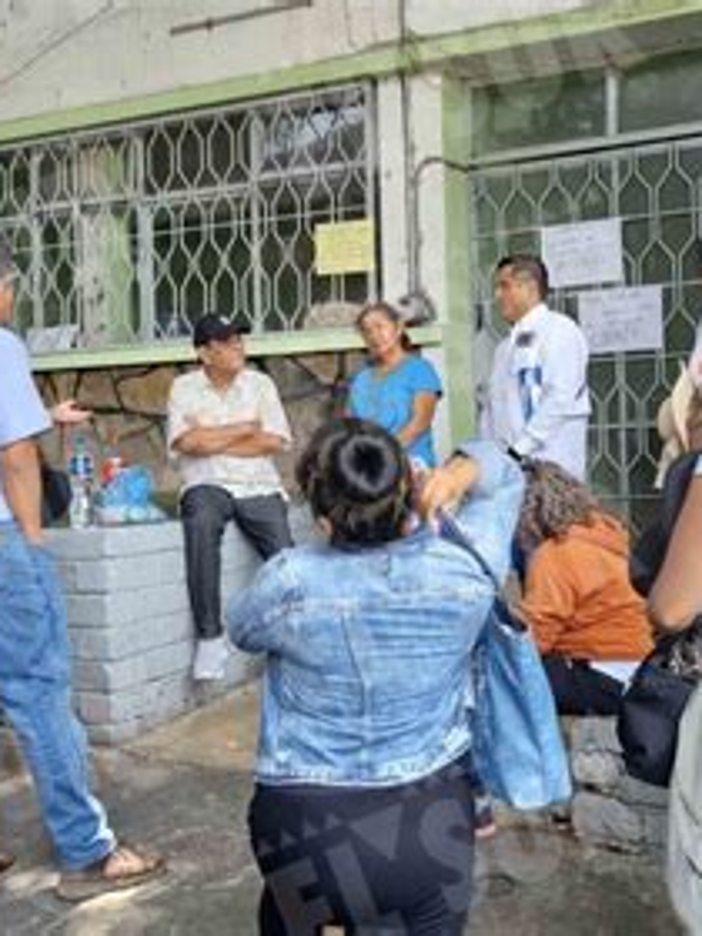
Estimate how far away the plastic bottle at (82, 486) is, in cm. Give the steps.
Edge pixels: (81, 432), (81, 527)
Real span ≈ 38.2 cm
Span in the image = 527 − 432 = 95 px
Focal length ≈ 1260 px
Depth = focal length × real span / span in the image = 1260 × 38.2 / 95 = 506.7 cm
